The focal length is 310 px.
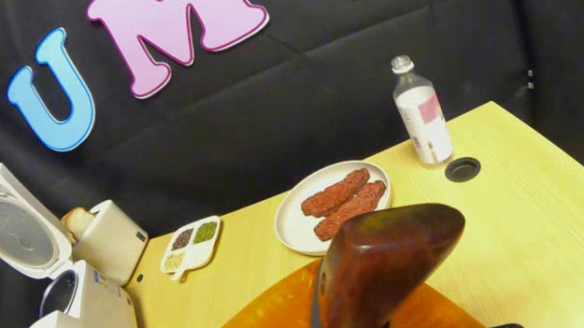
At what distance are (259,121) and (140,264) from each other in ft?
1.667

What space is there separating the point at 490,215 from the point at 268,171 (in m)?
0.492

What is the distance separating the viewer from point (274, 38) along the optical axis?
0.535 metres

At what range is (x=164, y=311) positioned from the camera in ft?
1.494

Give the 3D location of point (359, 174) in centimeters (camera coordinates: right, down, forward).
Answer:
(10.9, 2.0, 48.0)

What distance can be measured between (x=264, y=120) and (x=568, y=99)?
0.741m

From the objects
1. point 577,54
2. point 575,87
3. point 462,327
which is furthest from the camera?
point 575,87

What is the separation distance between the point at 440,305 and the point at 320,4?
0.578 metres

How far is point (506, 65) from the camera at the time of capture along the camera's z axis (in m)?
0.556

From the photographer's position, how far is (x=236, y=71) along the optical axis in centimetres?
56.9

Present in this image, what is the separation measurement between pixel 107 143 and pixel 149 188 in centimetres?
16.8

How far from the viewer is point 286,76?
575 millimetres

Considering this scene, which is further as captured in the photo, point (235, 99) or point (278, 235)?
point (235, 99)

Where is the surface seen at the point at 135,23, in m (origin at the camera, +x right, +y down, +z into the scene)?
(-0.352, -0.314, 0.505)

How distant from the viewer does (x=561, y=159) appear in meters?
0.272

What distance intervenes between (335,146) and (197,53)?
1.230 feet

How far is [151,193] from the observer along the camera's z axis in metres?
0.729

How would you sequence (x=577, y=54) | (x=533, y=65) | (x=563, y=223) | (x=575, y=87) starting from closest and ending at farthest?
(x=563, y=223) → (x=577, y=54) → (x=575, y=87) → (x=533, y=65)

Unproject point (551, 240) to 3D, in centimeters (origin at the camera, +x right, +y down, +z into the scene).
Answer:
(26.0, 10.4, 21.3)

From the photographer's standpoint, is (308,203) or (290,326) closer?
(290,326)

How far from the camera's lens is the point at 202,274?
19.80 inches

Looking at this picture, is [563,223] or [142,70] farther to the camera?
[142,70]

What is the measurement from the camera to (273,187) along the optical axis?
71.5 cm
